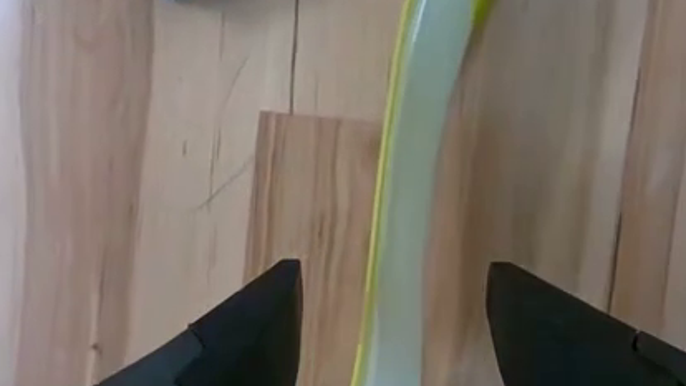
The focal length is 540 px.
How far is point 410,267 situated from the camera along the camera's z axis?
0.405 feet

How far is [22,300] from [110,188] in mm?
47

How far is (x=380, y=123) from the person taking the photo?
0.441 ft

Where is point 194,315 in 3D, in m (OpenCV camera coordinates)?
(-0.041, 0.034, 0.150)

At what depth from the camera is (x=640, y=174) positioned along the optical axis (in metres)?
0.121

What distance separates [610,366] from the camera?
0.065 metres

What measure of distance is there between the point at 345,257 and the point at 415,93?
45 millimetres

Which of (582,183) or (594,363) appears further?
(582,183)

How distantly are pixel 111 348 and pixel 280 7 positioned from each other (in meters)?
0.108

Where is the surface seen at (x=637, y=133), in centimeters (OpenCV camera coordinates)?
(6.7, -1.4, 12.1)

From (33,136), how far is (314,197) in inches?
3.44

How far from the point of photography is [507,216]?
0.129 metres

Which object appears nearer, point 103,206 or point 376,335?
point 376,335

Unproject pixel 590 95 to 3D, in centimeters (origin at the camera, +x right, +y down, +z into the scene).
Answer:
(5.8, -2.3, 12.3)

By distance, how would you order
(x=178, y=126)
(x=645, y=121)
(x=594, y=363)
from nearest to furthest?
(x=594, y=363)
(x=645, y=121)
(x=178, y=126)

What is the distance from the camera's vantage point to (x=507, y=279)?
97 millimetres

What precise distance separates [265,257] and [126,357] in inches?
2.10

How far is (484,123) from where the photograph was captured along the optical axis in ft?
0.423

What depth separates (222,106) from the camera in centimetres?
14.4

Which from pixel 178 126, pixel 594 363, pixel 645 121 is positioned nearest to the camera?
pixel 594 363

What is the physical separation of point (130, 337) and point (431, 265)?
3.52 inches

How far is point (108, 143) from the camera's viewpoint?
153 mm

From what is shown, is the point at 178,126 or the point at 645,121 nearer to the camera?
the point at 645,121
